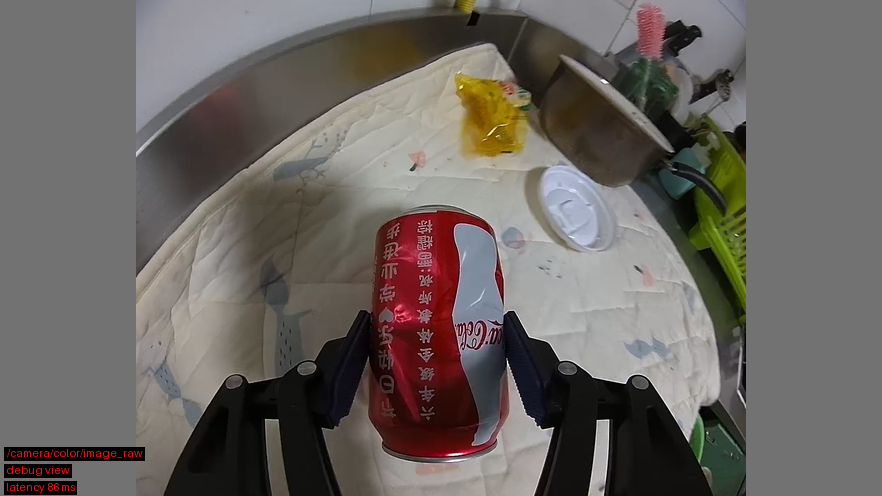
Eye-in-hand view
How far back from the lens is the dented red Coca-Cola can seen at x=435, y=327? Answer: Approximately 9.6 centimetres.
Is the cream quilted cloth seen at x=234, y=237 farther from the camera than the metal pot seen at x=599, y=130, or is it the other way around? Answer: The metal pot.
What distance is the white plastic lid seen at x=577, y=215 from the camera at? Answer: Approximately 23.8 centimetres.
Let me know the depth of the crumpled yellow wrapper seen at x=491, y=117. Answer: Approximately 21.9 centimetres.
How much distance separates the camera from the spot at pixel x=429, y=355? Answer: Approximately 9.2 centimetres.
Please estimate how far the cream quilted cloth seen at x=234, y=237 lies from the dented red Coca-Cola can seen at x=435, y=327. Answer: Approximately 13.7 centimetres.
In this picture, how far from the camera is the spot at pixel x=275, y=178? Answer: Approximately 13.8 centimetres.
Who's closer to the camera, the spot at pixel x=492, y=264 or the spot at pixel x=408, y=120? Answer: The spot at pixel x=492, y=264.
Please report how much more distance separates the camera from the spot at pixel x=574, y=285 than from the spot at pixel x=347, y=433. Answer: Approximately 8.1 centimetres.
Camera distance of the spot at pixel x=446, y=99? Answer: Approximately 24.1 centimetres.
